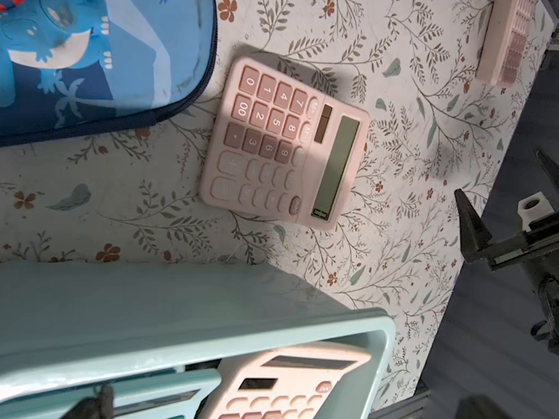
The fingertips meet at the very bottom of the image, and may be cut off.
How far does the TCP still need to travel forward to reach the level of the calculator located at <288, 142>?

255 millimeters.

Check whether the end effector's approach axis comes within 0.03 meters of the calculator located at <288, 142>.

Yes.

